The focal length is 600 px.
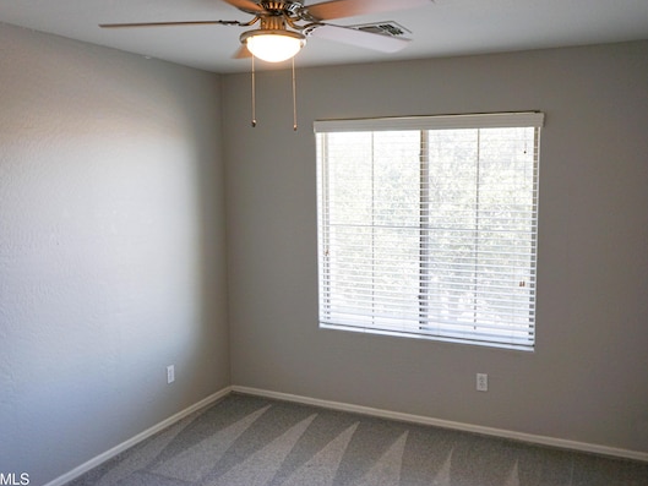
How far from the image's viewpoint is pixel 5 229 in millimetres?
2940

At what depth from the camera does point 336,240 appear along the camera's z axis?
424cm

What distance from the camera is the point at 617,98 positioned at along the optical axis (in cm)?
333

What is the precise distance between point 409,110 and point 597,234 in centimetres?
136

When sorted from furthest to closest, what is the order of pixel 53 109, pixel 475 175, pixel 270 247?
pixel 270 247, pixel 475 175, pixel 53 109

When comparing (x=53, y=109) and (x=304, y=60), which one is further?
(x=304, y=60)

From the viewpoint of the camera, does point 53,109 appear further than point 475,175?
No

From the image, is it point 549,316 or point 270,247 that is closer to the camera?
point 549,316

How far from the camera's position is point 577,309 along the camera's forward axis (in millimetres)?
3533

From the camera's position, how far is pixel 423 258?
3.97 meters

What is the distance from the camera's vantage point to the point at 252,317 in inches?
178

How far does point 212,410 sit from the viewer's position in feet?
14.1

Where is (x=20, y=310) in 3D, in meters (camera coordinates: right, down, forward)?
(-1.51, 0.34, 3.02)

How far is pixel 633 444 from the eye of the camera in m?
3.47

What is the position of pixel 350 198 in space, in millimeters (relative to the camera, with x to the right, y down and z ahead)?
(186, -304, 4145)

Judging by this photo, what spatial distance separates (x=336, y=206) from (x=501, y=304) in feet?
4.24

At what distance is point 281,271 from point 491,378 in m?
1.63

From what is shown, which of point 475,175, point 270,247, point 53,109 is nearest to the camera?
point 53,109

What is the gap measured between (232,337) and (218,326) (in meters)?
0.17

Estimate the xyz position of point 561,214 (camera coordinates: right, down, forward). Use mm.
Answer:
(1398, -165, 3516)

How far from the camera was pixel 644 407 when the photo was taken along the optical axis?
343 centimetres

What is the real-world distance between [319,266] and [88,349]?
1601 mm

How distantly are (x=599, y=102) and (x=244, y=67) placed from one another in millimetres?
2264
